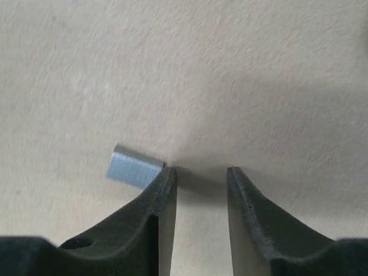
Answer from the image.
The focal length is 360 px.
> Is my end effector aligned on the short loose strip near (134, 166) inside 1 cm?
no
